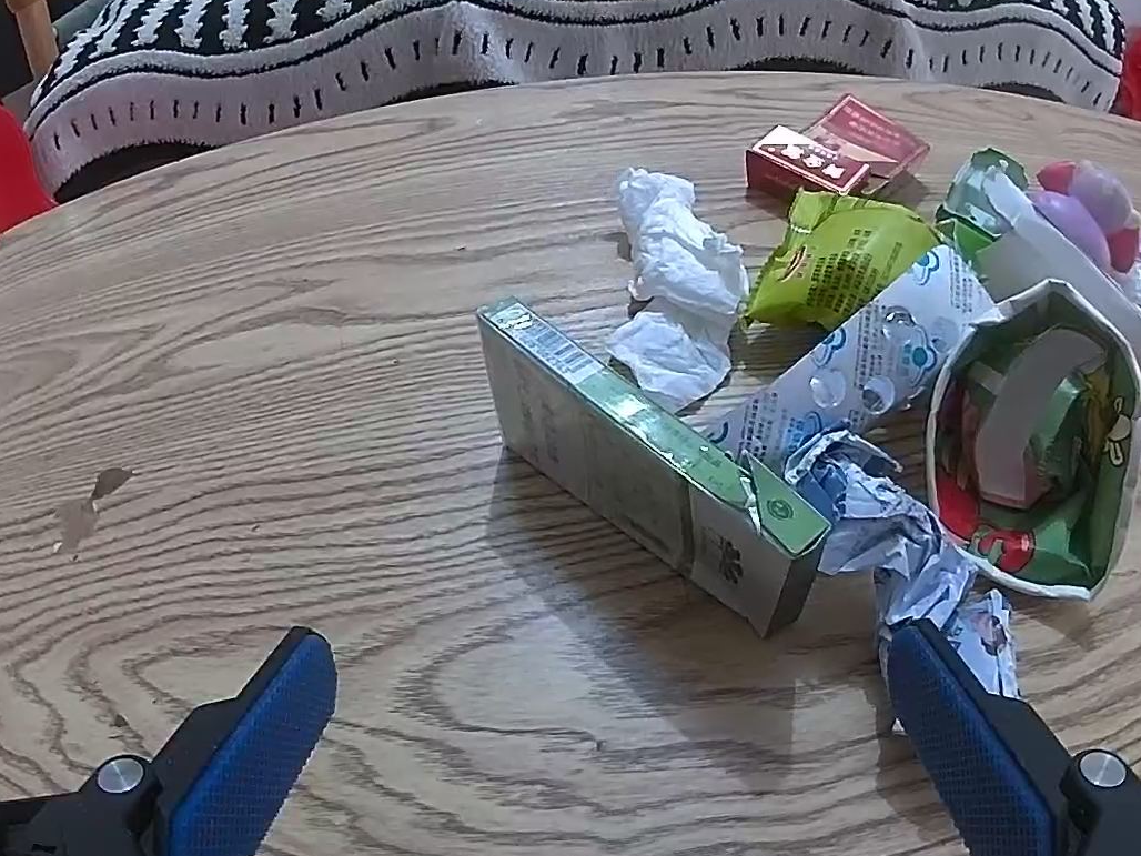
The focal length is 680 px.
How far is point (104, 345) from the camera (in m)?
0.256
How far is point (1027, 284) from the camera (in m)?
0.188
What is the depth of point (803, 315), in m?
0.227
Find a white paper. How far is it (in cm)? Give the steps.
Location: (690, 271)
Edge pixels: (628, 287), (746, 293)
Size in pixels = sqrt((746 - 628)**2 + (293 - 287)**2) = 118 px
Actual size ~ 4.3 cm
Distance = focal length * actual size / size in pixels = 680 * 4.3 / 118 = 24.8 cm
